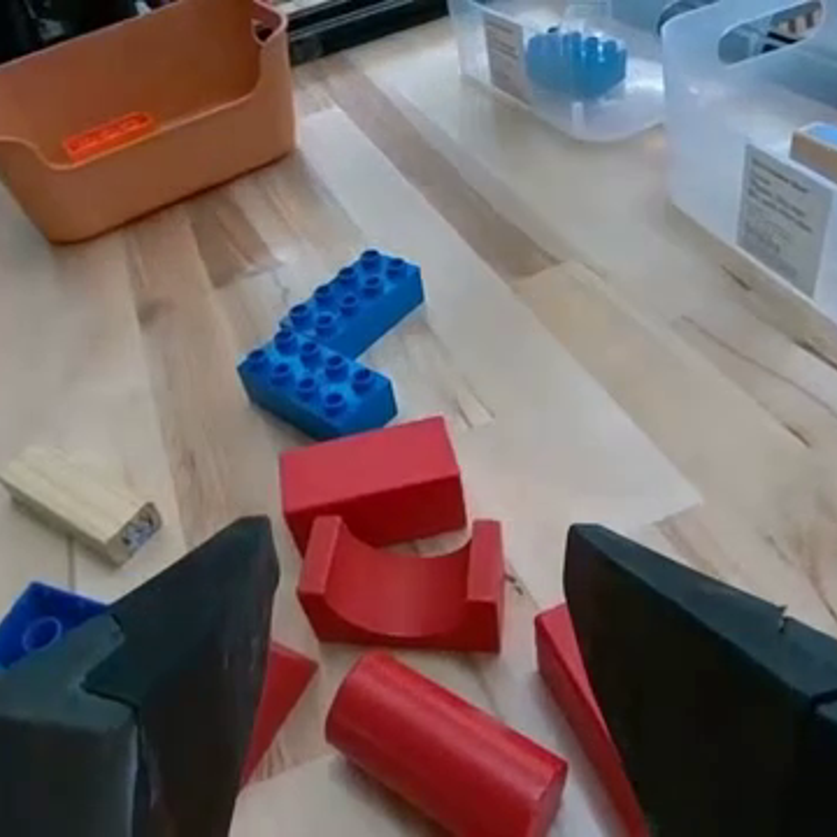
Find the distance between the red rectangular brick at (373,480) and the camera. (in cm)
About 25.3 centimetres.
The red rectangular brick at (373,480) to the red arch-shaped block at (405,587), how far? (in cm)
About 3.6 centimetres.
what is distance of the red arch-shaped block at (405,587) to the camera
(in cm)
About 24.6 centimetres.
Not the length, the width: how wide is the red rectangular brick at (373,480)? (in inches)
About 1.5 inches.
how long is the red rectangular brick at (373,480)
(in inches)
About 2.3 inches.
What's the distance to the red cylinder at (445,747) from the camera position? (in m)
About 0.190 metres.
